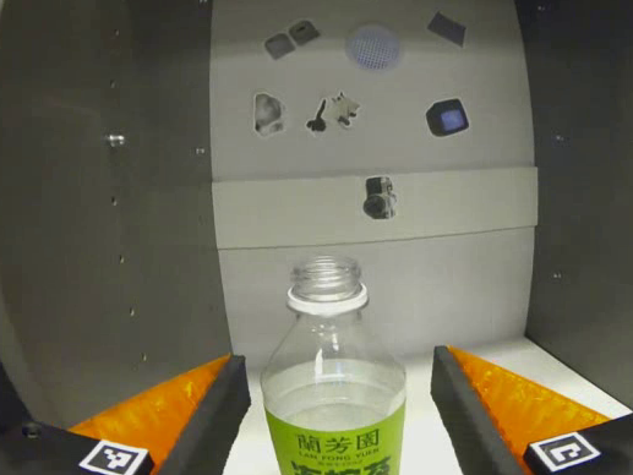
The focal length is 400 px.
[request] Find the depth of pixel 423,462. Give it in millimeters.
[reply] ~260 millimeters
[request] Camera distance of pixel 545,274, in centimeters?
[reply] ~39.5 centimeters
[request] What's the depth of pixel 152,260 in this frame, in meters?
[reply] ~0.230 meters
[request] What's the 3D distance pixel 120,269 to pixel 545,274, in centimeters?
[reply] ~41.9 centimeters
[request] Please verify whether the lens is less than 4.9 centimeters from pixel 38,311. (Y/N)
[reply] N
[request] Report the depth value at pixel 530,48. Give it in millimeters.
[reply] ~353 millimeters
